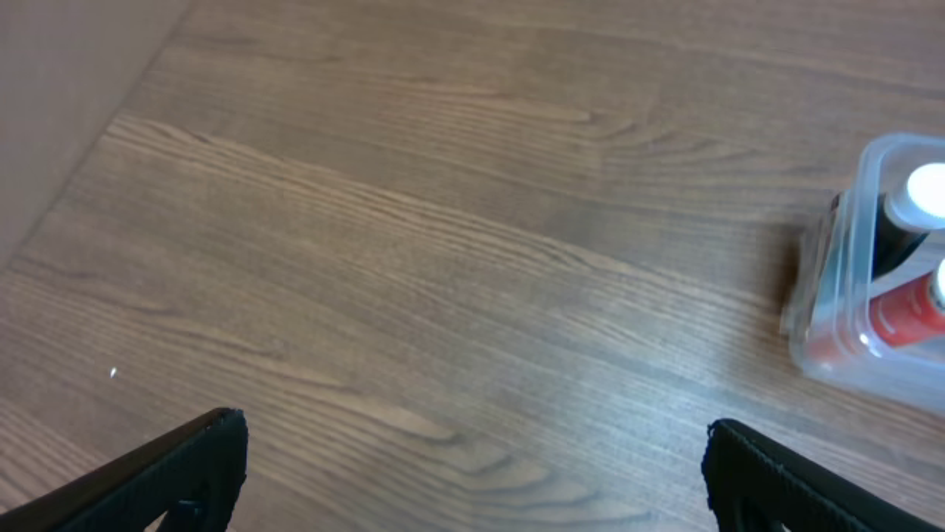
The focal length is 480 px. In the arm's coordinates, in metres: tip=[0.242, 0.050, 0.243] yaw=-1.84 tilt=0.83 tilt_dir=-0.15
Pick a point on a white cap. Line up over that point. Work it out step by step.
White cap: pixel (913, 206)
Going straight down, the gripper lands at: (520, 449)
Offset right in the image ≈ 0.201 m
Offset up in the image ≈ 0.111 m
Image right, in the arm's axes = (cos(yaw), sin(yaw)) = (cos(-1.84), sin(-1.84)) = (-0.266, -0.964)
Image up, in the arm's axes = (-sin(yaw), cos(yaw)) = (0.964, -0.266)
Move = offset right * image right + offset up * image up = 0.201 * (-0.266, -0.964) + 0.111 * (0.964, -0.266) = (0.054, -0.223) m
Goal = tip + move = (0.242, 0.050) + (0.054, -0.223) = (0.296, -0.173) m
Length of the move = sqrt(0.054^2 + (-0.223)^2) = 0.229 m
Lined up before moving (within 0.02 m)? 0.229 >= 0.02, so no
